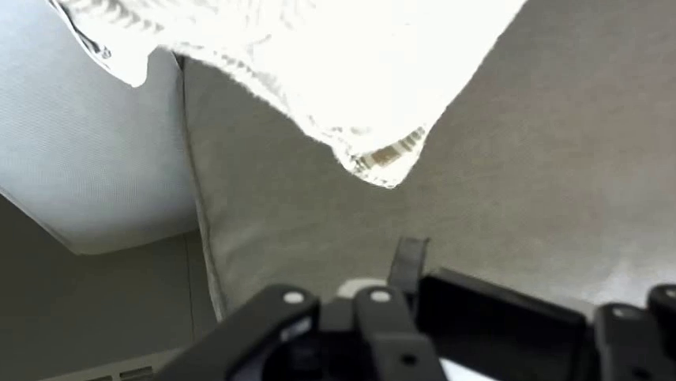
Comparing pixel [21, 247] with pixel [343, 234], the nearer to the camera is pixel [343, 234].
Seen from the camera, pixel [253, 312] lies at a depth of 11.6 cm.
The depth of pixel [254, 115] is 42.5 cm.
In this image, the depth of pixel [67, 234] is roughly 60.1 cm.
